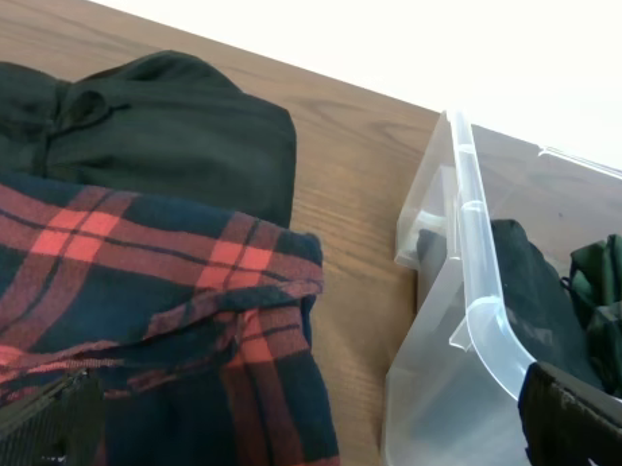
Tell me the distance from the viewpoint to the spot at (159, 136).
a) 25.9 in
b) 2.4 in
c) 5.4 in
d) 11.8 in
d
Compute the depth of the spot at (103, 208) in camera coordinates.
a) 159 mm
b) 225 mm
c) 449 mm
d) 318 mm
b
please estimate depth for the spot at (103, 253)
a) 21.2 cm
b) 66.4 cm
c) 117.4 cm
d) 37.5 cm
a
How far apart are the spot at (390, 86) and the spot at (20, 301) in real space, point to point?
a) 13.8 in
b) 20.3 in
b
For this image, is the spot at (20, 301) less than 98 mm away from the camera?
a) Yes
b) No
b
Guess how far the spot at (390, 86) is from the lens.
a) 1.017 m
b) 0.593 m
b
